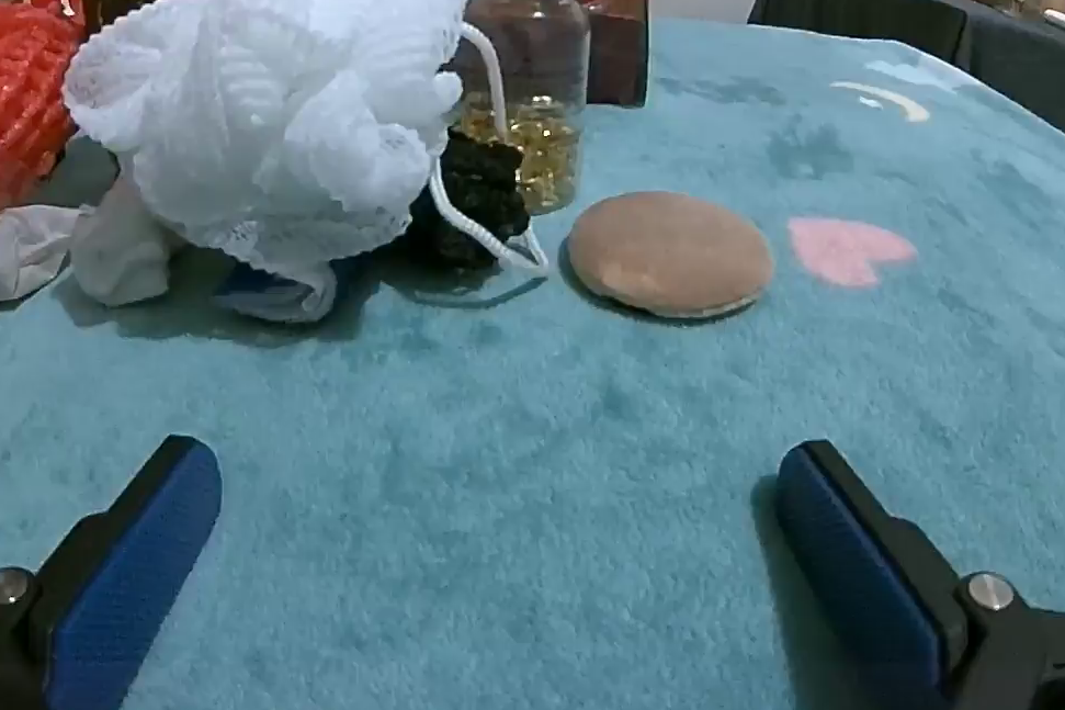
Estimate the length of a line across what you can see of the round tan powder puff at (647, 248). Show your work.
True size ≈ 5.2 cm
Edge pixels: (573, 227), (767, 282)
Size in pixels = √((767 - 573)² + (282 - 227)²) = 202 px
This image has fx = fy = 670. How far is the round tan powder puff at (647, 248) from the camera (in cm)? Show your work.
Distance from the camera = focal length · true size / size in pixels = 670 · 5.2 / 202 = 17.2 cm
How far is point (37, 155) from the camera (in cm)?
14.9
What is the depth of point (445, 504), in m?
0.108
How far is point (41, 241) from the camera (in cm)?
15.5
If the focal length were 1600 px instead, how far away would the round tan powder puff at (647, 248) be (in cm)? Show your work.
Distance from the camera = focal length · true size / size in pixels = 1600 · 5.2 / 202 = 41.2 cm
